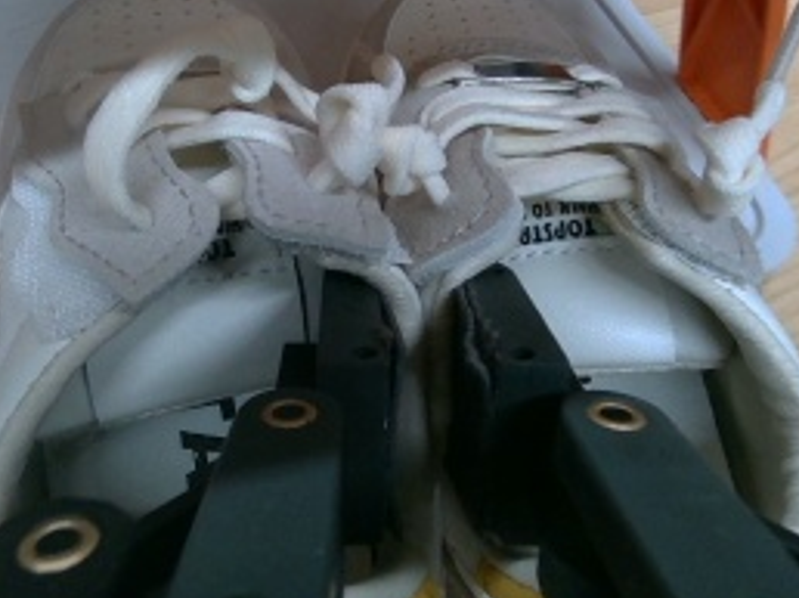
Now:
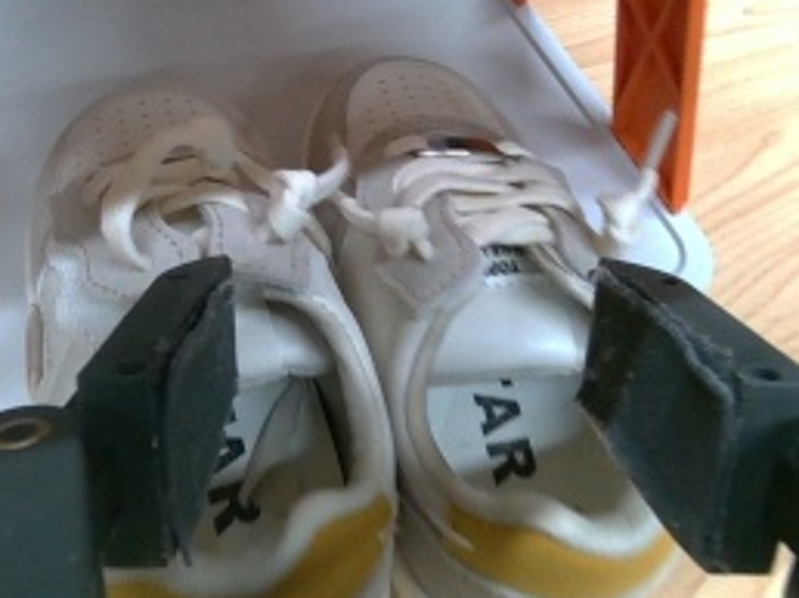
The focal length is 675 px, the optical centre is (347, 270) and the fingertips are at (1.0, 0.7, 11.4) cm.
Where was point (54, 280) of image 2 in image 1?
[16, 220]
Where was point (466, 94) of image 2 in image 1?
[534, 14]
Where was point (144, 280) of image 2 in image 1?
[139, 244]
